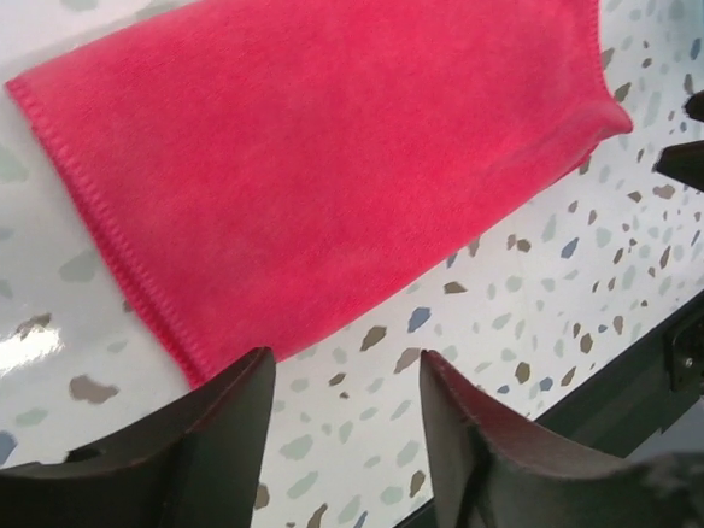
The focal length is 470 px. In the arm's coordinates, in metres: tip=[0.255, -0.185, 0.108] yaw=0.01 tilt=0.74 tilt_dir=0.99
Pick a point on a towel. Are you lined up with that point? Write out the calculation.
Towel: at (273, 153)
Spot straight below the gripper: (264, 288)
Offset right in the image ≈ 0.007 m
Offset up in the image ≈ 0.063 m
Image right, in the arm's axes = (cos(yaw), sin(yaw)) = (cos(0.01), sin(0.01)) = (1.000, 0.010)
Image up, in the arm's axes = (-sin(yaw), cos(yaw)) = (-0.010, 1.000)
Move = offset right · image right + offset up · image up = 0.007 · (1.000, 0.010) + 0.063 · (-0.010, 1.000) = (0.006, 0.063) m
Target = tip + move = (0.255, -0.185) + (0.006, 0.063) = (0.261, -0.122) m
Length of the move = √(0.006² + 0.063²) = 0.063 m
Lined up (within 0.02 m)? 0.063 ≥ 0.02, so no
